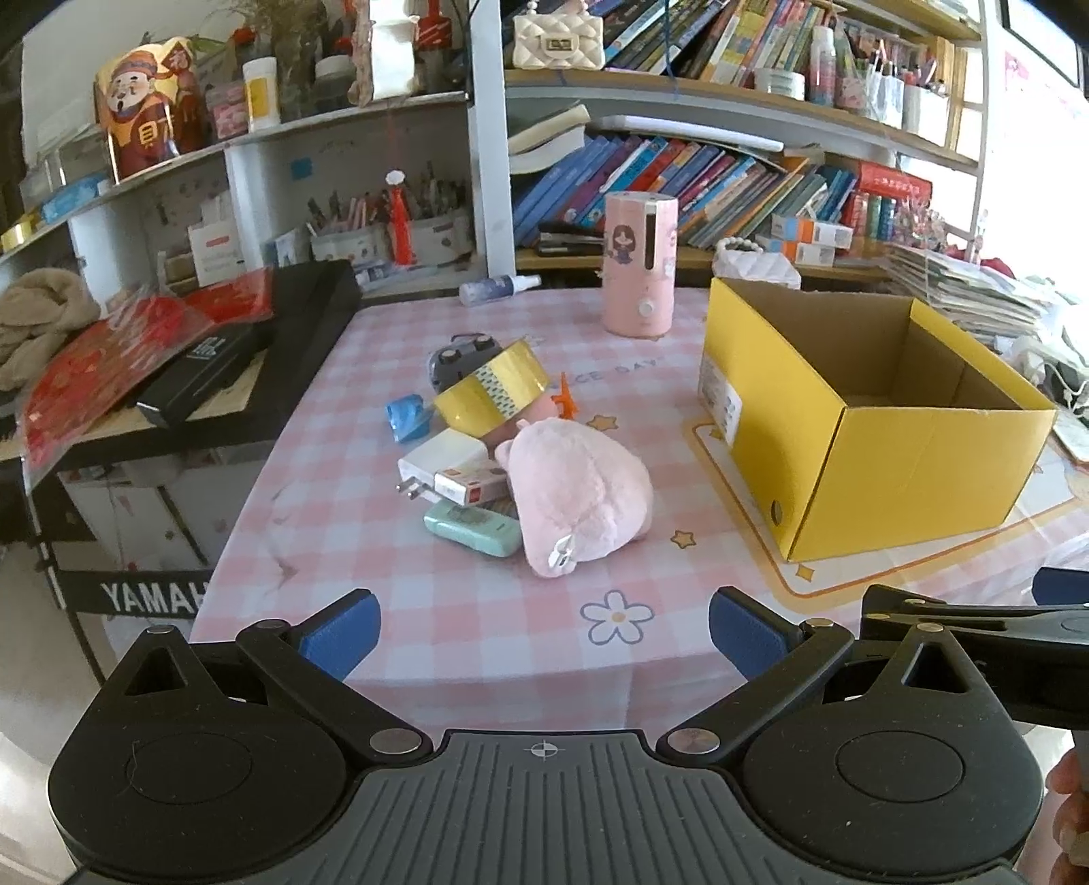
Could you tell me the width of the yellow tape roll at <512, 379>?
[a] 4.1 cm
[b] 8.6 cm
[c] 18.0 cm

a

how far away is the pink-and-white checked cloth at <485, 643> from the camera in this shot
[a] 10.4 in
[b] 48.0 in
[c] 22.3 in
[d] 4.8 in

a

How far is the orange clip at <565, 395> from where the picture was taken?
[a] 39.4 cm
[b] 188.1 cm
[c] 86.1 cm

a

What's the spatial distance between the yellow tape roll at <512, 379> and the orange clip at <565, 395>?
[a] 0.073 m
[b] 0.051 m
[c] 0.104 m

b

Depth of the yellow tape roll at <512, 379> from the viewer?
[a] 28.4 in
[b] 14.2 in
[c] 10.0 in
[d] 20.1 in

b

